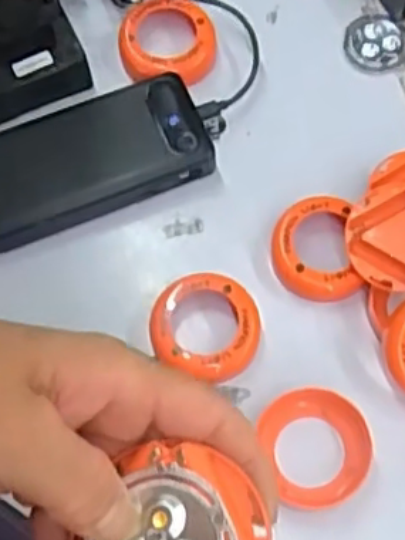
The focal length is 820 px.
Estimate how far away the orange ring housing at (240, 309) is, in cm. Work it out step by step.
Endpoints: (149, 327), (261, 327)
True size ≈ 6.8 cm
Size in pixels = 261 - 149 = 112 px
Depth = focal length × true size / size in pixels = 820 × 6.8 / 112 = 49.8 cm
